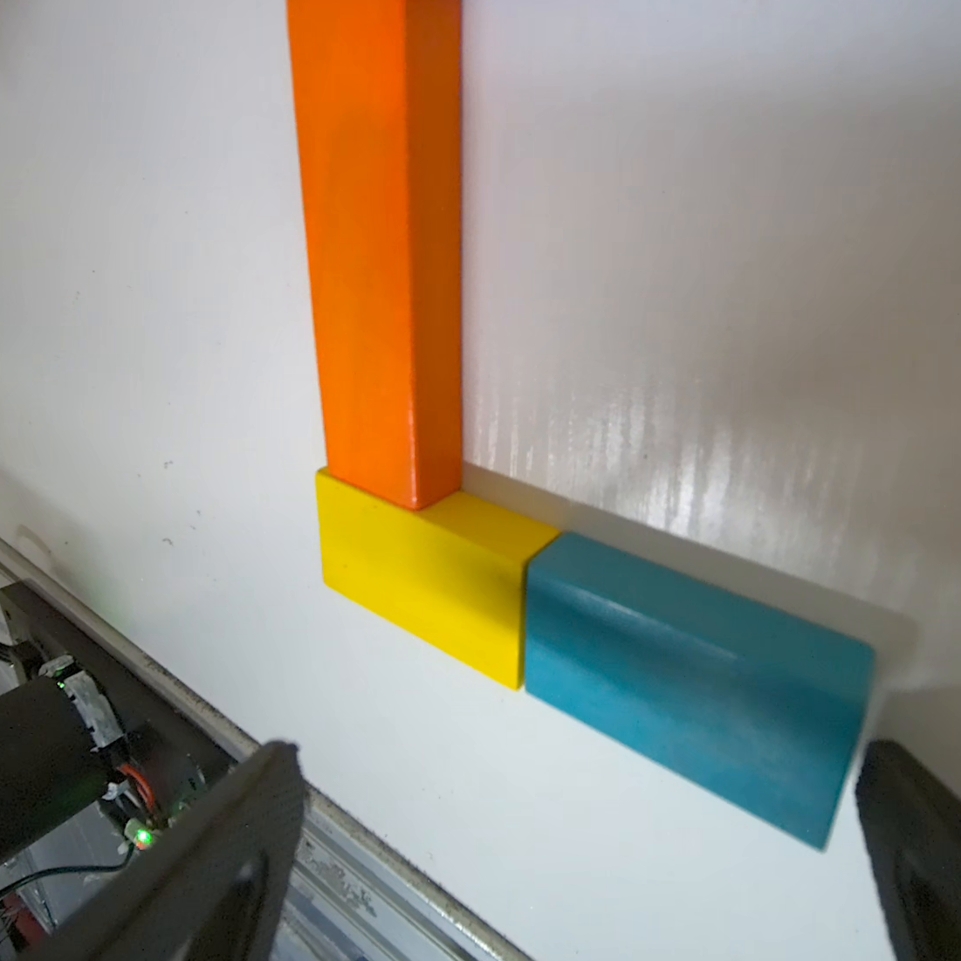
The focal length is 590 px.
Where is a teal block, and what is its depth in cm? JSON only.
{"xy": [695, 687], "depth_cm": 10.0}
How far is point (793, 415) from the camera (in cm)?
9.3
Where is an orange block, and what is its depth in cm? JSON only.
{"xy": [378, 233], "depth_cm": 10.7}
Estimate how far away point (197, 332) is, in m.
0.165
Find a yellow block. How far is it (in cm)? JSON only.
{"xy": [423, 587], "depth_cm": 12.8}
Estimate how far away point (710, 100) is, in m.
0.085
